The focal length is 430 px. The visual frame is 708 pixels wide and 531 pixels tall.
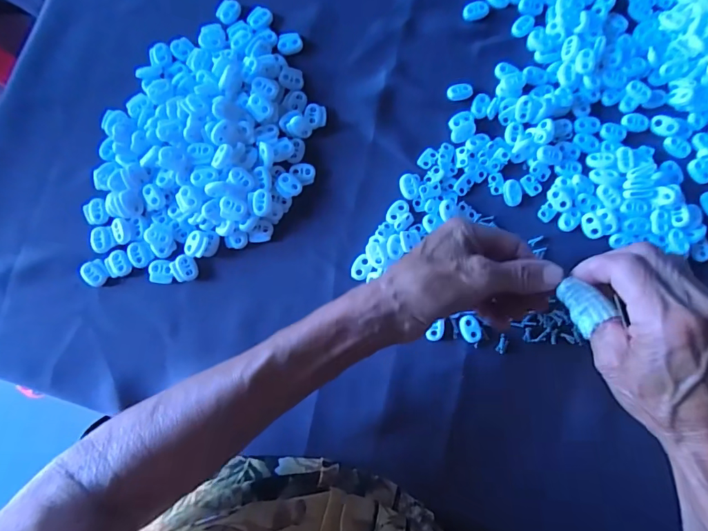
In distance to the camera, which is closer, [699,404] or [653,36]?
[699,404]

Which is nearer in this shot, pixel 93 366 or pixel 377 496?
pixel 377 496

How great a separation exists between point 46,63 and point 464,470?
0.494 metres

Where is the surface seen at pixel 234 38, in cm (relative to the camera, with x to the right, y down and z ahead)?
(-10.3, -19.8, 37.5)

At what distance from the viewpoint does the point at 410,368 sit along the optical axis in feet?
1.149

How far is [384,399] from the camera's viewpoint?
13.65 inches

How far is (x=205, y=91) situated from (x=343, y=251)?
0.575 ft

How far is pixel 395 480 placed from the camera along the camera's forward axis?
33.4 cm

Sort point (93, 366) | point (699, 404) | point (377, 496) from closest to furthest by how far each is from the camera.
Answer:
1. point (699, 404)
2. point (377, 496)
3. point (93, 366)

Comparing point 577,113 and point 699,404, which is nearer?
point 699,404

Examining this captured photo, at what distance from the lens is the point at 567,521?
328mm

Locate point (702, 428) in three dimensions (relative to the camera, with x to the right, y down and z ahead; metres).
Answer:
(0.178, 0.083, 0.220)

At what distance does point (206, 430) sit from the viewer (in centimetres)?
25.2

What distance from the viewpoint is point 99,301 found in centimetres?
35.8

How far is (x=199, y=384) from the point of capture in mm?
255

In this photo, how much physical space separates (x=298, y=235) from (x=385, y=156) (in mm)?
101

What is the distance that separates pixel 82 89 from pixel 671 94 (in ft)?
1.682

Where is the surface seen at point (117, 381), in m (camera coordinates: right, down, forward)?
(-0.188, 0.092, 0.344)

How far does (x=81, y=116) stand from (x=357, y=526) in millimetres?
392

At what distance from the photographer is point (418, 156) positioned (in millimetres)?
371

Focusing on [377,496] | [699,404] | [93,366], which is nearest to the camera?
[699,404]

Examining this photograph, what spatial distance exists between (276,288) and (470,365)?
6.78 inches

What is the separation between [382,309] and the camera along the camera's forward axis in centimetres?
25.2
